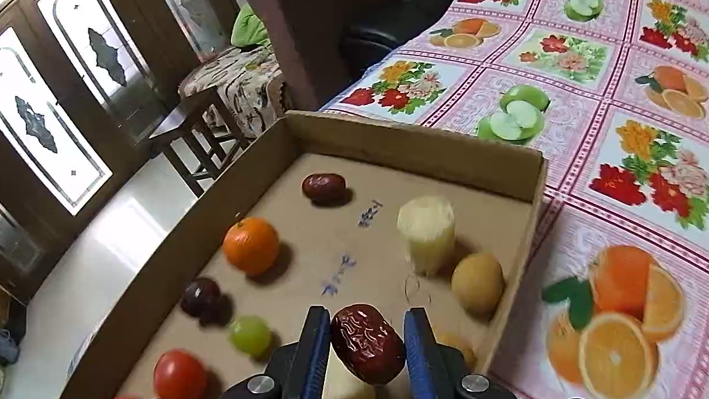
Sliding the dark red date seen at (369,348) away from the tangerine seen at (251,241)? Push it right or left, as the camera sees it? -> right
Moving the tangerine seen at (251,241) and the dark red date seen at (369,348) only sideways so that one eclipses the other as seen from the camera, which does the eclipsing, the tangerine seen at (251,241) or the dark red date seen at (369,348)? -> the dark red date
If a pointer moved straight across the picture from right to left, would it pass the dark red date seen at (369,348) before the tangerine seen at (251,241)? -> yes
If this were one lens of a stereo pair, which would show the larger disparity between left and right images: the dark red date seen at (369,348) or the tangerine seen at (251,241)? -> the dark red date
